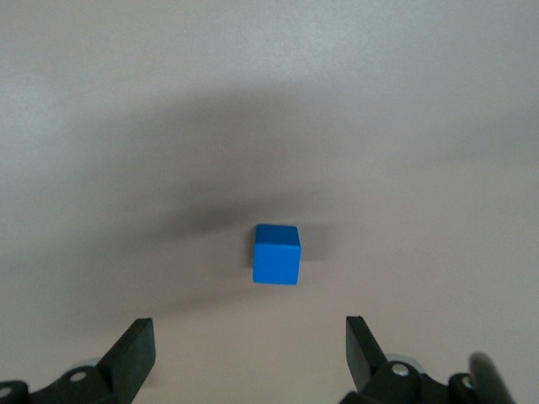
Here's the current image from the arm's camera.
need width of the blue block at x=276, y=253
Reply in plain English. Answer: In reality, the blue block at x=276, y=253 is 52 mm wide.
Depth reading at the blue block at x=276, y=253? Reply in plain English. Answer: The blue block at x=276, y=253 lies at roughly 349 mm from the camera.
